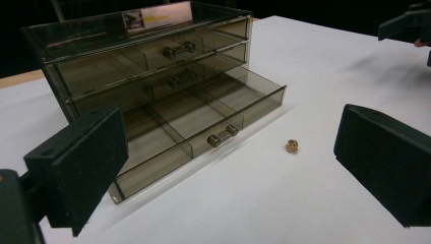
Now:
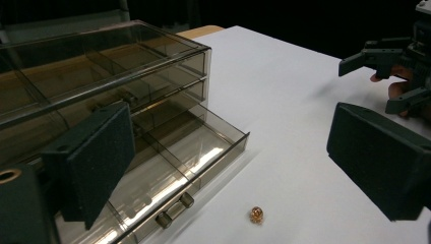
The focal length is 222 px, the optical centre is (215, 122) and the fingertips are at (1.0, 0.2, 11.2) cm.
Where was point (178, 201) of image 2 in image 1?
[225, 130]
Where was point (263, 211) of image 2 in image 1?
[298, 144]
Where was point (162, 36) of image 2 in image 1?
[209, 8]
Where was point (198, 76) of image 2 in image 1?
[241, 39]
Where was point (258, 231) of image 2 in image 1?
[294, 158]
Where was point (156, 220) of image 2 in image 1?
[207, 141]
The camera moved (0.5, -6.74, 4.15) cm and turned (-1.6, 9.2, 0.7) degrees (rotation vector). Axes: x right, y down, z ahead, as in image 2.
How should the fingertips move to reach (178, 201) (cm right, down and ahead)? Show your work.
In image 1: (225, 130)
Lens distortion: small
Corrected for the turn = (225, 130) rotated by (1.6, -9.2, -0.7) degrees = (189, 124)
Shift in y = 124 - 201 = -77 px
Pixels from centre = 124 - 122 = 2 px
Depth = (focal length * move down - pixels from centre * move ahead) / shift = (222 * (-6.74) - 2 * 4.15) / (-77) = (-1496.28 - 8.3) / (-77) = -1504.58 / (-77) = 19.5 cm
Right of the camera = (x - centre x) * depth / focal length = (178 - 215) * 19.5 / 222 = -3.2 cm
Down from the camera = (y - centre y) * depth / focal length = (201 - 122) * 19.5 / 222 = 6.9 cm
Offset = (right, down, depth) - fingertips = (-3.2, 6.9, 19.5) - (1.0, 0.2, 11.2) = (-4.2, 6.7, 8.3) cm
Between the fingers? no
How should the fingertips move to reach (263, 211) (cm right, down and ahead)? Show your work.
In image 1: (298, 144)
Lens distortion: small
Corrected for the turn = (298, 144) rotated by (1.6, -9.2, -0.7) degrees = (259, 136)
Shift in y = 136 - 211 = -75 px
Pixels from centre = 136 - 122 = 14 px
Depth = (focal length * move down - pixels from centre * move ahead) / shift = (222 * (-6.74) - 14 * 4.15) / (-75) = (-1496.28 - 58.1) / (-75) = -1554.38 / (-75) = 20.7 cm
Right of the camera = (x - centre x) * depth / focal length = (263 - 215) * 20.7 / 222 = 4.5 cm
Down from the camera = (y - centre y) * depth / focal length = (211 - 122) * 20.7 / 222 = 8.3 cm
Offset = (right, down, depth) - fingertips = (4.5, 8.3, 20.7) - (1.0, 0.2, 11.2) = (3.5, 8.1, 9.5) cm
Between the fingers? no
